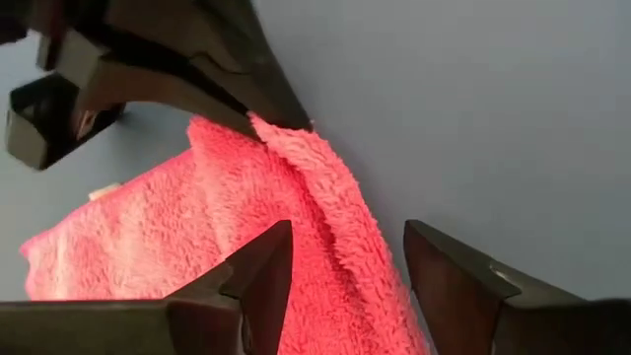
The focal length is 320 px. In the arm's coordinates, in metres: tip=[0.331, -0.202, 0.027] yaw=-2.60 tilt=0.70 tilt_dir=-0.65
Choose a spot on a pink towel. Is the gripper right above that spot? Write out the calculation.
Pink towel: at (141, 241)
Spot straight below the gripper: (359, 242)
Error right in the image ≈ -0.108 m
Error up in the image ≈ 0.004 m
Image right, in the arm's axes = (cos(yaw), sin(yaw)) = (cos(-2.60), sin(-2.60)) = (-0.857, -0.516)
Image up, in the arm's axes = (-sin(yaw), cos(yaw)) = (0.516, -0.857)
Move = error right × image right + error up × image up = -0.108 × (-0.857, -0.516) + 0.004 × (0.516, -0.857) = (0.095, 0.052) m
Target = tip + move = (0.331, -0.202) + (0.095, 0.052) = (0.426, -0.150) m
Distance to move = √(0.095² + 0.052²) = 0.108 m
Lined up (within 0.02 m)? 0.108 ≥ 0.02, so no
